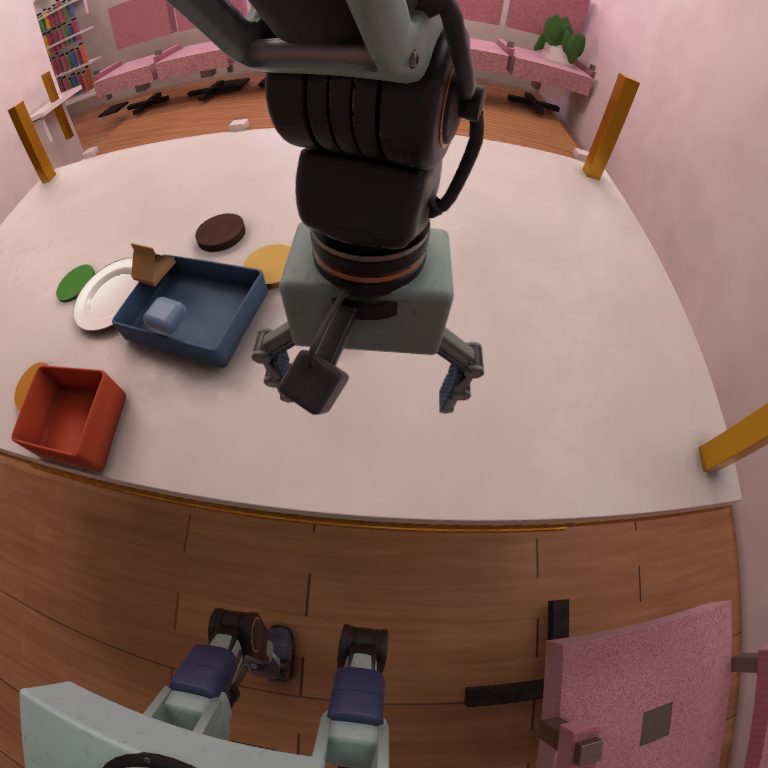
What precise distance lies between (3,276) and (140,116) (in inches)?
136.22

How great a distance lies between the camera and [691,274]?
161.7cm

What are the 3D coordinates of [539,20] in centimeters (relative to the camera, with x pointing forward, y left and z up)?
(219.7, -139.5, 326.1)

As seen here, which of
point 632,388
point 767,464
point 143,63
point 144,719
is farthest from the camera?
point 143,63

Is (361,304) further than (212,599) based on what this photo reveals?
No

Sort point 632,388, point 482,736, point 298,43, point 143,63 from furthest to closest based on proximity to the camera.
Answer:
point 143,63, point 482,736, point 632,388, point 298,43

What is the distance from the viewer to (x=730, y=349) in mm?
1345

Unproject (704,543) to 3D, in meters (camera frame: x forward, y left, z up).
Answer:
(1.159, -1.364, -0.679)

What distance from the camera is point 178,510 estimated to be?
1.18 meters

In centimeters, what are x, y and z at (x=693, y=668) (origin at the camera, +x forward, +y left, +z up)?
(49.1, -67.7, -62.2)

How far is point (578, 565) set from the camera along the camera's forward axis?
1147 millimetres

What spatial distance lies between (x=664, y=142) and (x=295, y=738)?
3419 mm

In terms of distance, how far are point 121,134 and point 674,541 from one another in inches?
190.05

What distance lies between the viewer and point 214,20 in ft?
0.21

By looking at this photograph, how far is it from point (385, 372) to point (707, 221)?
6.915 feet

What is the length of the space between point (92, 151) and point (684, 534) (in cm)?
470.8

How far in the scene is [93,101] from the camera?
334.2cm

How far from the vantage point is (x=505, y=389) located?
1.766 ft

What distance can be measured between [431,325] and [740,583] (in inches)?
78.97

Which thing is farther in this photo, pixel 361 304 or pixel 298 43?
pixel 361 304

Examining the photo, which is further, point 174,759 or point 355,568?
point 355,568

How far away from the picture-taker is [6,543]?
100.3 centimetres

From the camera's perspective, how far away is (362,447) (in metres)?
0.49
